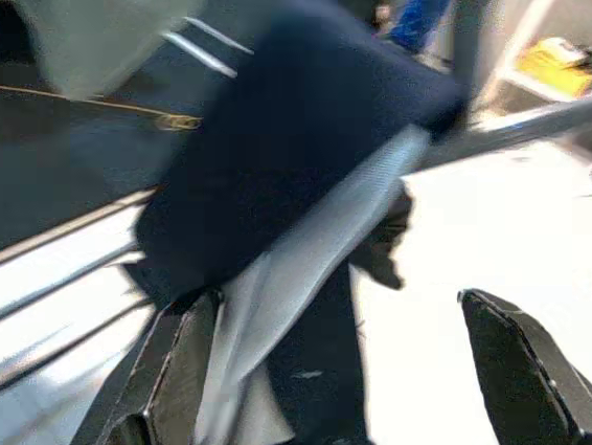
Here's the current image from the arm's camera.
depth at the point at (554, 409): 7 centimetres
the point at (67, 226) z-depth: 95 centimetres
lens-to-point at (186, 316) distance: 9 centimetres
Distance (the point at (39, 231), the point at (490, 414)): 104 centimetres
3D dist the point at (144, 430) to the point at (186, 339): 2 centimetres
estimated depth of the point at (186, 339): 8 centimetres
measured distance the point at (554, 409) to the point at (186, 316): 7 centimetres
